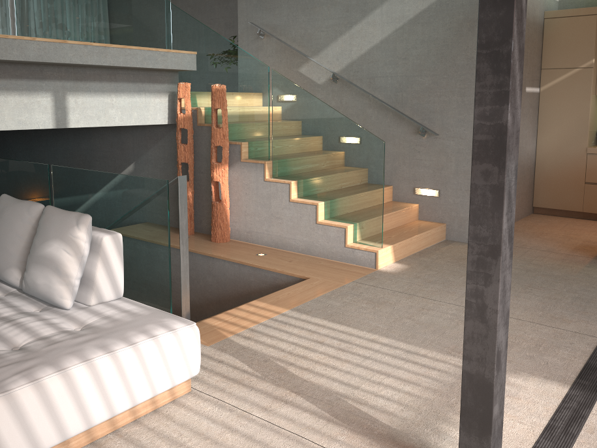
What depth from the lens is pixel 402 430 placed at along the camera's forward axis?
266 centimetres

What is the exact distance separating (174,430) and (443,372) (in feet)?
4.77

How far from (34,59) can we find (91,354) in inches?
126

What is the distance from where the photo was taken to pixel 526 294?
14.6ft

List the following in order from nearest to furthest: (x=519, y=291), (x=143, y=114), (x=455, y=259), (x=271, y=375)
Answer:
(x=271, y=375) → (x=519, y=291) → (x=455, y=259) → (x=143, y=114)

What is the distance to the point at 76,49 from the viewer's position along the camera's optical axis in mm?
4963

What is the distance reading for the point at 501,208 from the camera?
197 centimetres

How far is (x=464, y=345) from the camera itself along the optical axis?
84.4 inches

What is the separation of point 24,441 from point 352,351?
1821 millimetres

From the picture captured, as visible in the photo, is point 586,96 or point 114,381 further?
point 586,96

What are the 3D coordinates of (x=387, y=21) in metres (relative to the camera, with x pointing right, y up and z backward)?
(0.97, 2.20, -6.14)

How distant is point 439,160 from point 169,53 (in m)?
3.01

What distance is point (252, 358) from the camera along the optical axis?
336 cm

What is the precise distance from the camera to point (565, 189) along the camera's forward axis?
286 inches

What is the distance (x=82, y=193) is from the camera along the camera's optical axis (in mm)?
4087

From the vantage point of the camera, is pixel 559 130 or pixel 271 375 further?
pixel 559 130

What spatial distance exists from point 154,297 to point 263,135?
2.49 m

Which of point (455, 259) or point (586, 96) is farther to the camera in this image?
point (586, 96)

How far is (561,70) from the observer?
703cm

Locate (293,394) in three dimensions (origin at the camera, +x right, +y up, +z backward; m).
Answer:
(-0.03, -0.85, -2.96)

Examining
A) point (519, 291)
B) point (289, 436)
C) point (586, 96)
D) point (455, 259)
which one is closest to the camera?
point (289, 436)

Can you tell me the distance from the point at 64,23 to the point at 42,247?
283 centimetres

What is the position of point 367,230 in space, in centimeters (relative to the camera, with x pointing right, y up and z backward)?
(62, -6, -518)
